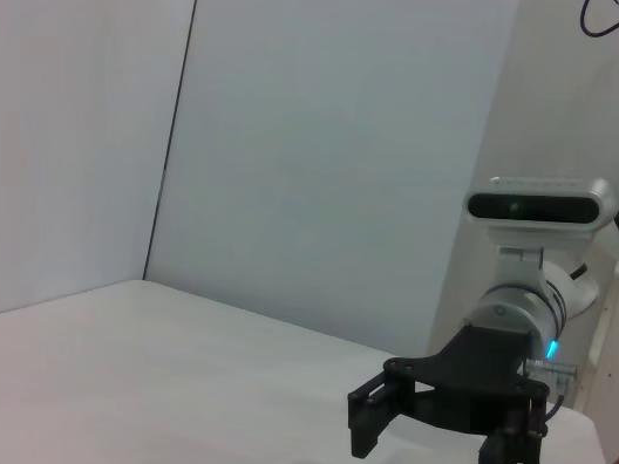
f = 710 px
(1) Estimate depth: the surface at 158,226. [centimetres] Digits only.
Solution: 94.5
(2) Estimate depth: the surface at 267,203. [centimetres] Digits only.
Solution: 91.9
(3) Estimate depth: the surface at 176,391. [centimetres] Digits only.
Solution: 61.3
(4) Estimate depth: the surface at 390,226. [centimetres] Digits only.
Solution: 90.0
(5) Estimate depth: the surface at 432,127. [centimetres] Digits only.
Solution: 88.4
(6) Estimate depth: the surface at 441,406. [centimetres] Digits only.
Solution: 43.5
